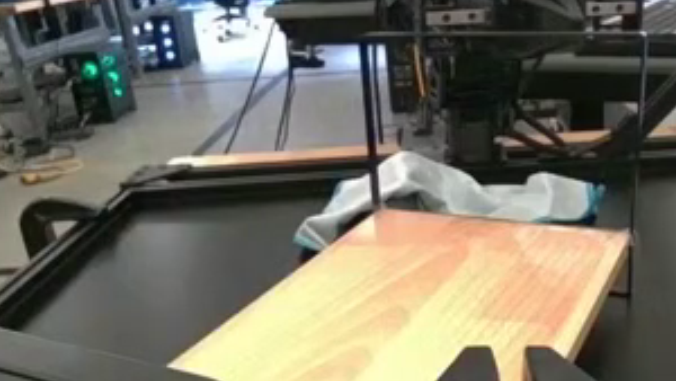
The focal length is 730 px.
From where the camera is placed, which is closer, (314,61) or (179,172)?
(179,172)

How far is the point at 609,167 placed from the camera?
724 mm

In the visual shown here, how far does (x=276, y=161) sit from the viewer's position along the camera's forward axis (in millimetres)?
840

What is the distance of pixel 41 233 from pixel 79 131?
13.375 ft

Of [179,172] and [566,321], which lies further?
[179,172]

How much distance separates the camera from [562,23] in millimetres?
503

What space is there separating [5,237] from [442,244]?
3.000 metres

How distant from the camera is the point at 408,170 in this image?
63.2 cm

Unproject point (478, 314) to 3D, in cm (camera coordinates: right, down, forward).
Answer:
(8.1, 7.1, 40.8)

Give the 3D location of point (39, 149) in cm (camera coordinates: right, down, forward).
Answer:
(-162.2, -21.1, 432.2)

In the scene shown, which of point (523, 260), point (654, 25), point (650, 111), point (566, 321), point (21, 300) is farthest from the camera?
point (654, 25)

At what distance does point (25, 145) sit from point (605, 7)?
4.257 meters

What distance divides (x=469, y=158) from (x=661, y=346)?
353mm

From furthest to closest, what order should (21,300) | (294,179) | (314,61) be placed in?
1. (314,61)
2. (294,179)
3. (21,300)

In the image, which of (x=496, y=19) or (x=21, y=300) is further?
(x=21, y=300)

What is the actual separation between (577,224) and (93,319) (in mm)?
398

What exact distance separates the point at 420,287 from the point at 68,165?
149.45 inches

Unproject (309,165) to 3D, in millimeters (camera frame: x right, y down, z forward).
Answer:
(-28, -26, 816)

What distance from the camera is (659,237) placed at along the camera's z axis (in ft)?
1.879

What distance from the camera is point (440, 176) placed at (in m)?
0.657

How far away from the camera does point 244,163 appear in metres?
0.843

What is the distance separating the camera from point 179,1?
209.37 inches

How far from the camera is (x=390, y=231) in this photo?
0.537 meters
